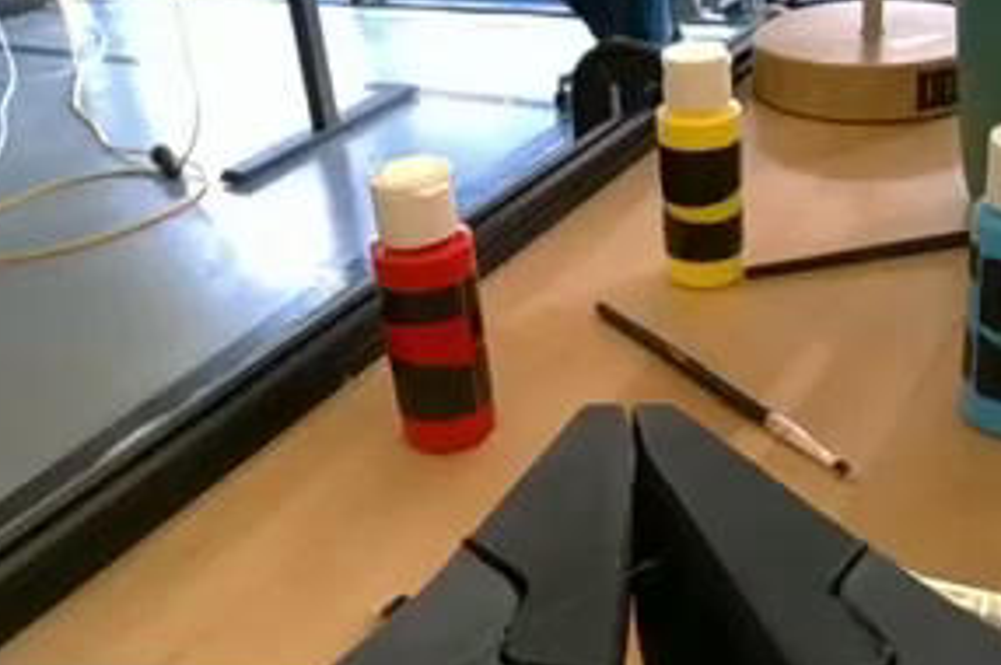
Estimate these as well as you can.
[request] Which of the red paint bottle located at [421, 250] or the yellow bottle located at [701, 159] could be slid left, as the camera sees it, without getting any closer to the other?
[reply] The red paint bottle
[request] Suppose the image is cut down the middle and the two halves trade places. Would the yellow bottle located at [701, 159] then sit in the left-hand half?
[reply] Yes
